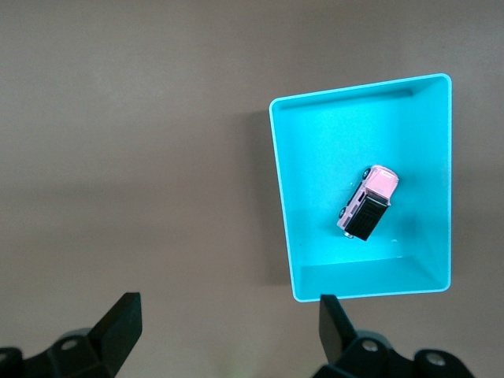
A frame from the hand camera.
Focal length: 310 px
Q: The jeep at pixel [368, 201]: how do the jaws need to move on all three axes to get there, in centimetres? Positive means right and up and forward.
A: (19.7, 0.3, 32.5)
Q: What is the fingertip distance to the bin at pixel [315, 181], in centimetres?
A: 40.7
